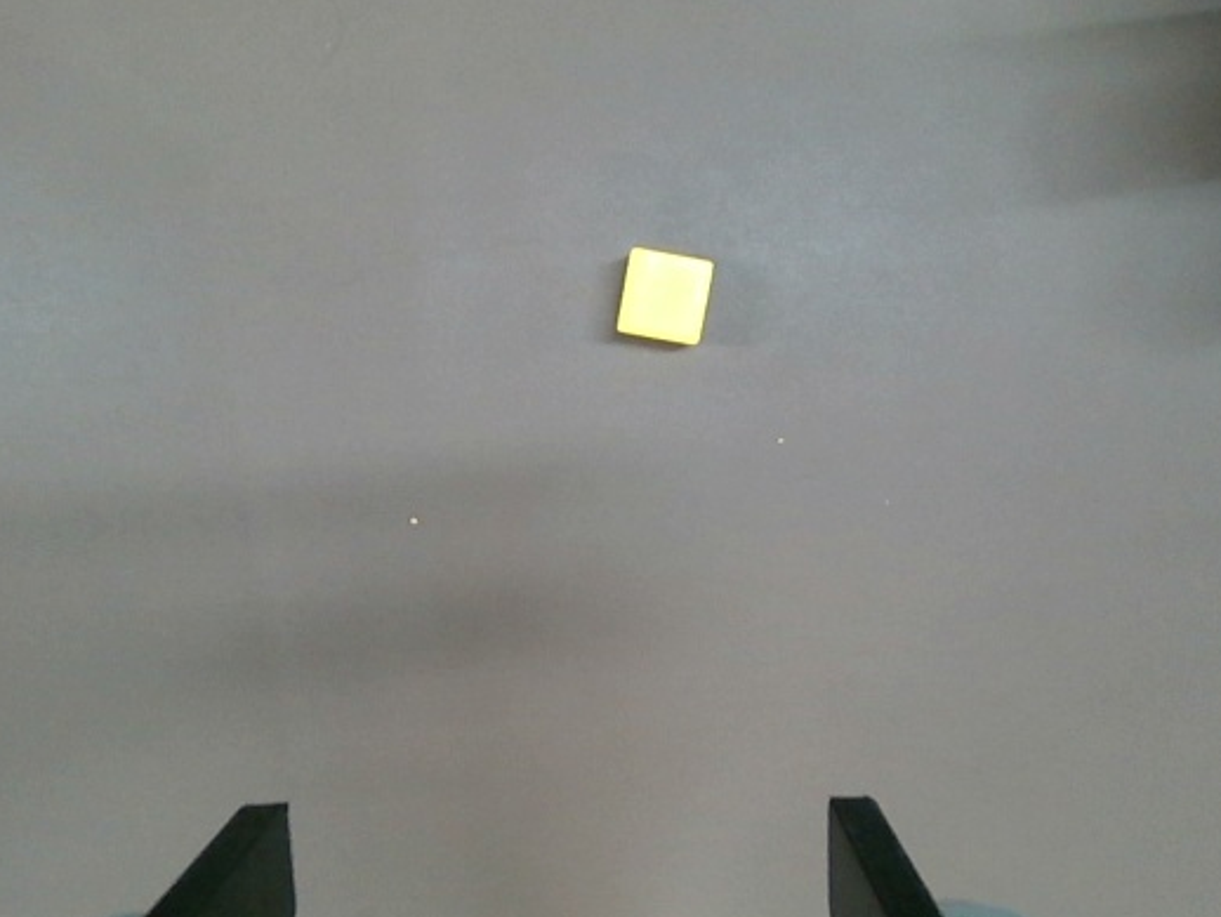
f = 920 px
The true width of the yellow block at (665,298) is 5.0 centimeters.
